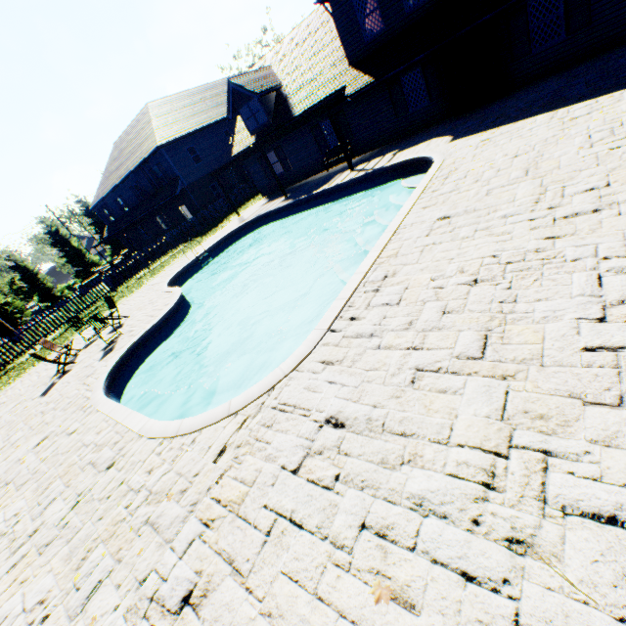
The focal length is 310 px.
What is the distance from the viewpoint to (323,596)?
2369mm

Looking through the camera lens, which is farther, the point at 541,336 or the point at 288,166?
the point at 288,166

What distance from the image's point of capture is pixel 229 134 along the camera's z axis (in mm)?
33969

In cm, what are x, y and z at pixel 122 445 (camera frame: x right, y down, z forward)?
(-327, 228, 538)

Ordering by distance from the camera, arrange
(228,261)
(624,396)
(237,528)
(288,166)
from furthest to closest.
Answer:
1. (288,166)
2. (228,261)
3. (237,528)
4. (624,396)

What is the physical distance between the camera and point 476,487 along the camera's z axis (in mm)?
2461

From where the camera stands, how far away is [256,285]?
1664 cm

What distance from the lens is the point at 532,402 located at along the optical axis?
9.11 feet

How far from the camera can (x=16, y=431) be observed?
8.41 meters

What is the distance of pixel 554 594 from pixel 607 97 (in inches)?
420

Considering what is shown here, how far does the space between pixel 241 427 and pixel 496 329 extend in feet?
11.4

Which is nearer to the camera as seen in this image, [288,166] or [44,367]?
[44,367]

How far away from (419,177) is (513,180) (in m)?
5.71

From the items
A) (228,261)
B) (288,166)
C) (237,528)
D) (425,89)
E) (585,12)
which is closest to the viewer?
(237,528)

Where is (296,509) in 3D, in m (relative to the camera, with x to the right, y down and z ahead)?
(-0.16, 1.89, 3.01)

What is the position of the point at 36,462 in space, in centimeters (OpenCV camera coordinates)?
(-566, 305, 641)

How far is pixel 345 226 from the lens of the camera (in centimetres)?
1583

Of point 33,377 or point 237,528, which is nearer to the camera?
point 237,528

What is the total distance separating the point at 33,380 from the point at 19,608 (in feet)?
36.6

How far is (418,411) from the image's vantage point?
324 cm

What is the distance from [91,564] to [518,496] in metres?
4.59

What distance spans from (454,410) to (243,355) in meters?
9.10

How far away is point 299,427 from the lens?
3.81 meters
